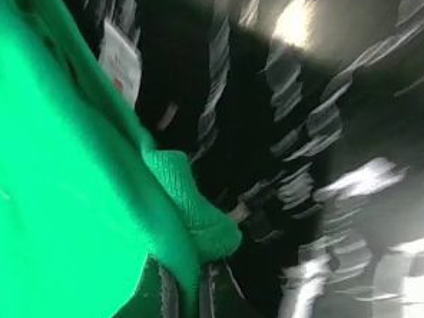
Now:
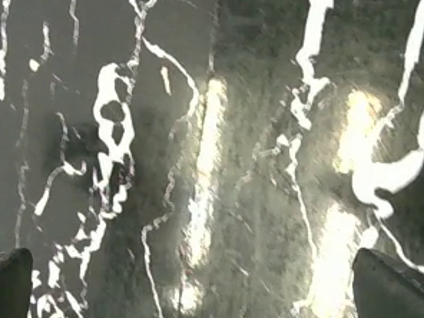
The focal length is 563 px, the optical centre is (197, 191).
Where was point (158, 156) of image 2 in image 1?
out of view
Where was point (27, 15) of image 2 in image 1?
hidden
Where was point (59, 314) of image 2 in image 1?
out of view
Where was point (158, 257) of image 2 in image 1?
out of view
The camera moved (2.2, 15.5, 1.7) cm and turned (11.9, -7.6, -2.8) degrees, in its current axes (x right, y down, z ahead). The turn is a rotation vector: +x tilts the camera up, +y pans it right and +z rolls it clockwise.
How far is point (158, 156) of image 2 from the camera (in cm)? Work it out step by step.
Match in image 1: out of view, so can't triangulate
Depth by eye ~ 24.6 cm
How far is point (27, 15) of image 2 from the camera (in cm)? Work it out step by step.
Match in image 1: hidden, so can't triangulate
Depth by eye ~ 28.9 cm
